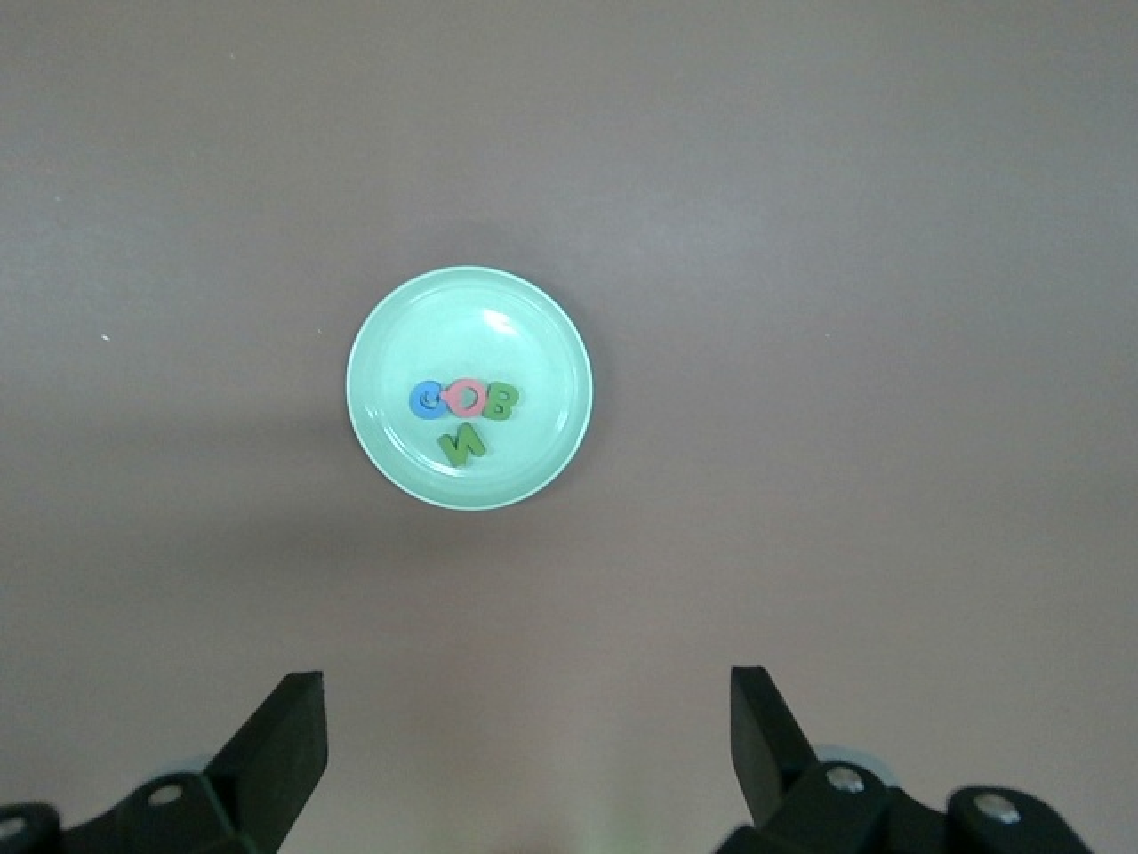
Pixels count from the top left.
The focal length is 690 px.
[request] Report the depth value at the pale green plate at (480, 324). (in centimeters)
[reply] 56.8
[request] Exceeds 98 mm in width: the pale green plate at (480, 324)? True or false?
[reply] True.
